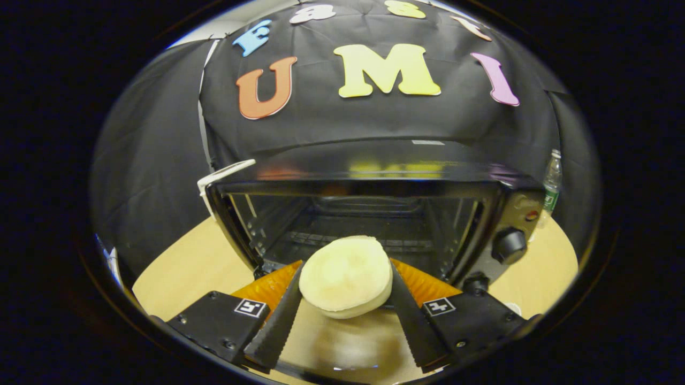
- For this image, determine the depth of the point at (x=391, y=192). Tell me briefly.
- Maybe 0.106 metres.
- What depth would a depth sensor at the camera report for the open oven at (x=374, y=214)? Answer in a sentence.
- The open oven at (x=374, y=214) sits about 0.352 metres away.
- Which is at less depth: the point at (x=344, y=205) or the point at (x=412, y=184)? Answer in a sentence.
- The point at (x=412, y=184) sits closer.
- For my depth test, please say which of the point at (x=245, y=108) and the point at (x=421, y=106) is the farther object. Answer in a sentence.
- The point at (x=245, y=108) is farther.
- Please tell me the depth of the point at (x=362, y=98) as seen from the camera. Tell me briefly.
- Close to 0.494 metres.
- Depth to the point at (x=286, y=312), please. Tell me briefly.
- Roughly 0.073 metres.
